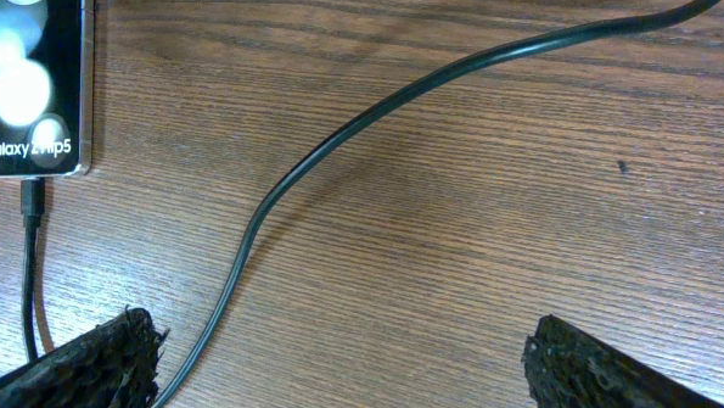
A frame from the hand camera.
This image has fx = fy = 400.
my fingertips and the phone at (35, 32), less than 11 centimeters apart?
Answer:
No.
